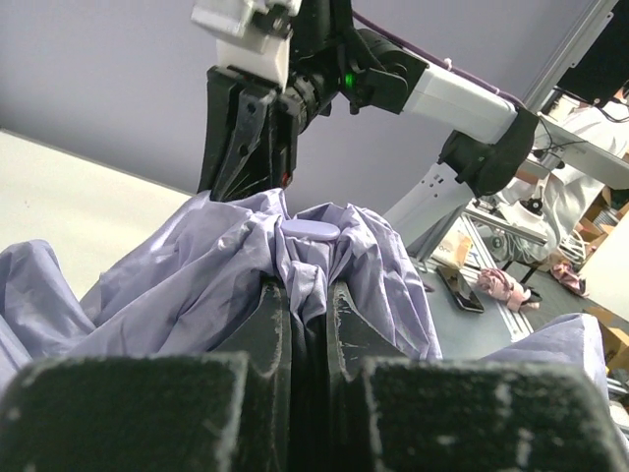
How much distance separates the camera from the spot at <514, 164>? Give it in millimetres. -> 512
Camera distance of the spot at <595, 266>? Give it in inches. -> 126.6
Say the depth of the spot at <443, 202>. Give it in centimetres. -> 55.2
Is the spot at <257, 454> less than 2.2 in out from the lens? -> yes
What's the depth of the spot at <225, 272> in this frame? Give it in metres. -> 0.117
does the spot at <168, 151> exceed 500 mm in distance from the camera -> yes
